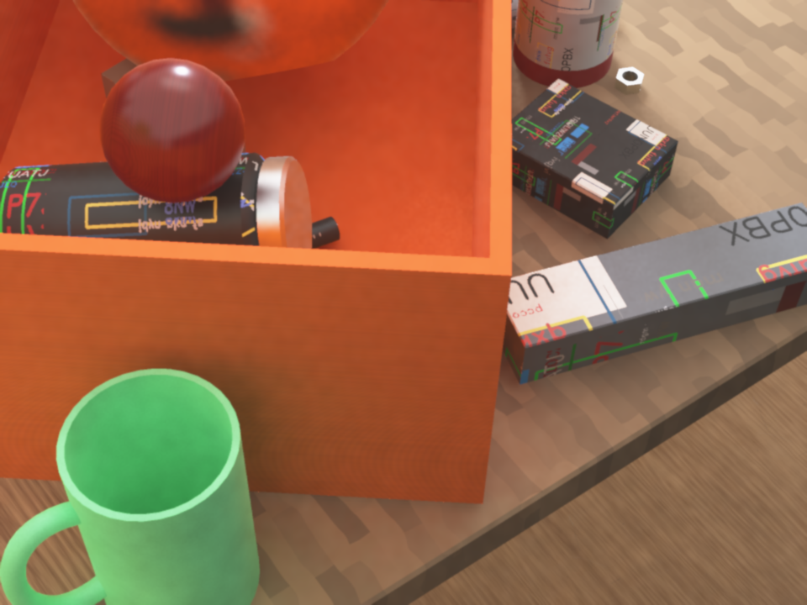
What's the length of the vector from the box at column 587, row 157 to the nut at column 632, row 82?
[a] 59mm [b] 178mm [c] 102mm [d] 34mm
c
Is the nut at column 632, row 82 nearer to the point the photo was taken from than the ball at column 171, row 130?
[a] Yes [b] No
b
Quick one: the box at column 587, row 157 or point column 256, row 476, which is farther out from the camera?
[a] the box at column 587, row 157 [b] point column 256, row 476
a
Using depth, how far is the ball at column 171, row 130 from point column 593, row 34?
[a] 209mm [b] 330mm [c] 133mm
b
